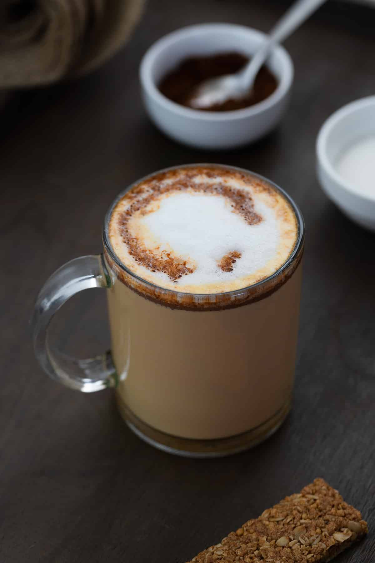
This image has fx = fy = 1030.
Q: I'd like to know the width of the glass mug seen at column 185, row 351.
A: roughly 11 centimeters
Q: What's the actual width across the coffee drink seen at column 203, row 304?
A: roughly 8 centimeters
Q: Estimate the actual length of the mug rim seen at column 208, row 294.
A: roughly 8 centimeters
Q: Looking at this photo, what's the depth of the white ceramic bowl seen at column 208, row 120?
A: roughly 58 centimeters
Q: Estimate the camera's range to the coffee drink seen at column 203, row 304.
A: roughly 39 centimeters
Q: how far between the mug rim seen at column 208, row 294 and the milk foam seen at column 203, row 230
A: roughly 4 centimeters
